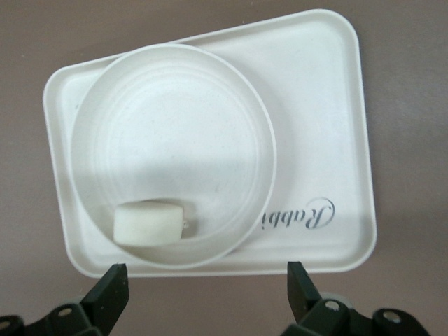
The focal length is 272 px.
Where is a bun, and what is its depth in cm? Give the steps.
Position in the image: (148, 223)
Opposite edges: (113, 224), (184, 224)
Size in pixels = 184 - 113 = 71 px
Real size ~ 6.6 cm
Distance = focal length * real size / size in pixels = 272 * 6.6 / 71 = 25.3 cm
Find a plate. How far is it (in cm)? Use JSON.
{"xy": [172, 141], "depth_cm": 26.3}
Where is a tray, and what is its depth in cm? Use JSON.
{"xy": [329, 105], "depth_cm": 23.1}
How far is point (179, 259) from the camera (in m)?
0.263
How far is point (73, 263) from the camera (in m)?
0.294
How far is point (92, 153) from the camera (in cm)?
28.5
